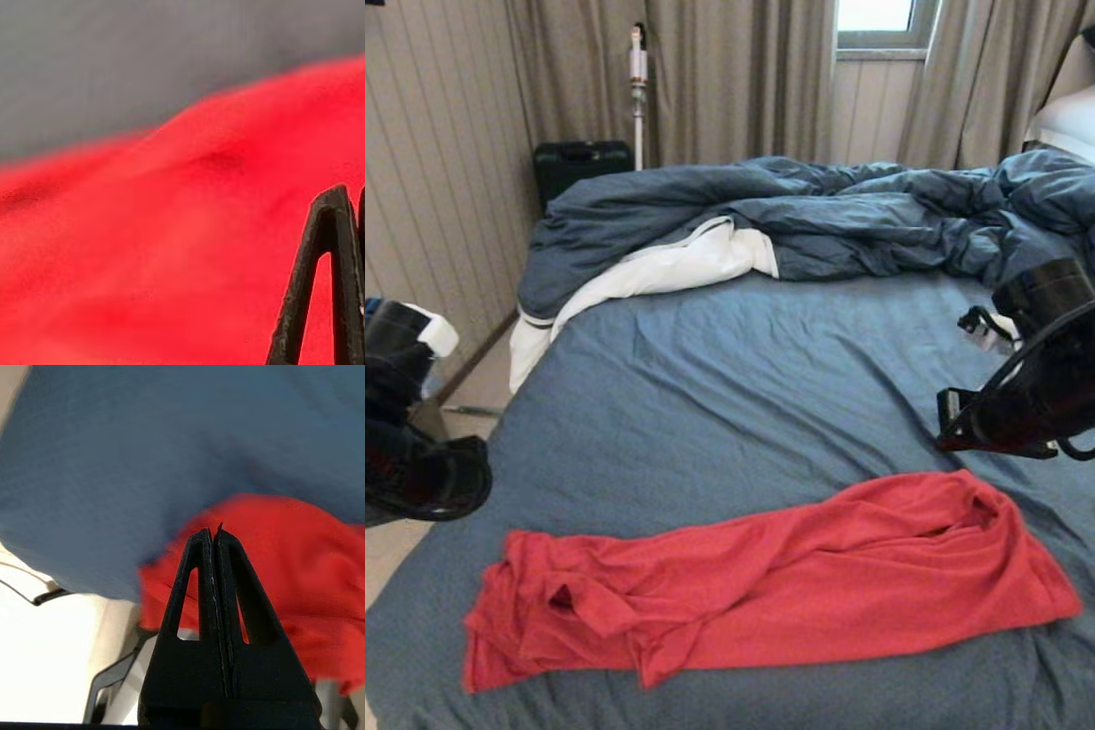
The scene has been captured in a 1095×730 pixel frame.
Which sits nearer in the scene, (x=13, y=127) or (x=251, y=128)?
(x=251, y=128)

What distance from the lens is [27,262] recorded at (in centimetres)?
27.3

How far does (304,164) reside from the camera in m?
0.228

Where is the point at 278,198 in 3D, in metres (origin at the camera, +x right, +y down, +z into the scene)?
(0.039, 0.006, 0.233)

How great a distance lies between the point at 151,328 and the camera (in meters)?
0.259

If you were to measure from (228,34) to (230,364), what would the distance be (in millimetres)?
139

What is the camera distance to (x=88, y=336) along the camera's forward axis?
0.266 meters

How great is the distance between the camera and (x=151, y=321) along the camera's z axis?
260 mm

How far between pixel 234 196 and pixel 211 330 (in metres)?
0.061

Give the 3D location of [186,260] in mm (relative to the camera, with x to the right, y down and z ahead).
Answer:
(2, 34, 252)

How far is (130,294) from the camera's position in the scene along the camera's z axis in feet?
0.862

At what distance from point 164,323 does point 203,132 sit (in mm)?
87

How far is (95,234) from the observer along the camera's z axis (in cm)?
26.2

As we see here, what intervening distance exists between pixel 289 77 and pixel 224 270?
0.086 m

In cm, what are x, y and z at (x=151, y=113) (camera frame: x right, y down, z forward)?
(-1.2, -2.9, 25.5)

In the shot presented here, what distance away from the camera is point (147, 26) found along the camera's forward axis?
25.2 cm

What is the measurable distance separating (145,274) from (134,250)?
0.012 m

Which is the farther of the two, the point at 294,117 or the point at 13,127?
the point at 13,127

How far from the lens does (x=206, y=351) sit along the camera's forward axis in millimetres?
252

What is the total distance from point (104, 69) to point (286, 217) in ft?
0.332
